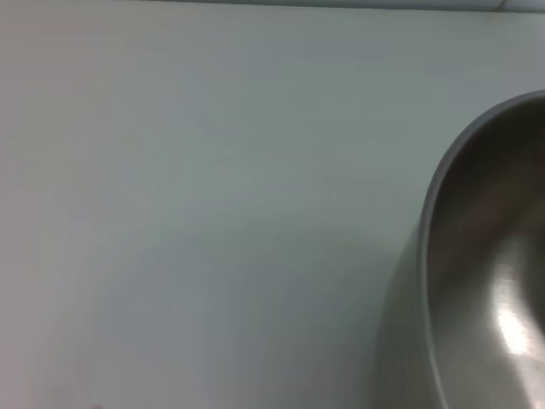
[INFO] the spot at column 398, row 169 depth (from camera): 14.0 in
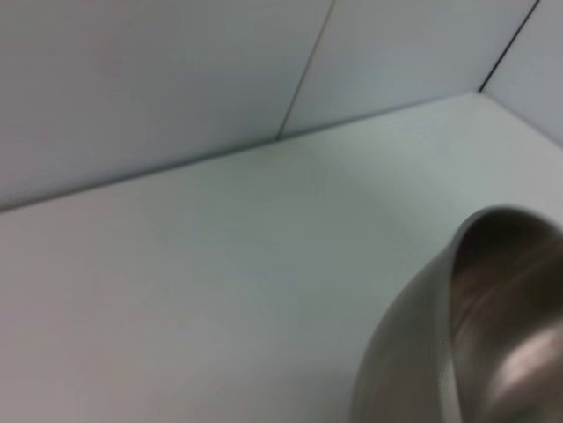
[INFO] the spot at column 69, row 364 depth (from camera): 10.6 in
